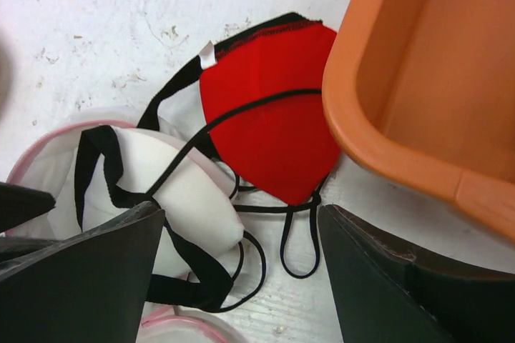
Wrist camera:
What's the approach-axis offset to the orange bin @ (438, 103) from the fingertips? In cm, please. I'd say 10.2 cm.
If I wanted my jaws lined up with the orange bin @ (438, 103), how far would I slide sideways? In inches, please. For the orange bin @ (438, 103): 5.7 in right.
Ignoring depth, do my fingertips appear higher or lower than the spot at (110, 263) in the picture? The fingertips are higher in the picture.
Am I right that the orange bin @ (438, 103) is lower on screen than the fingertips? No.
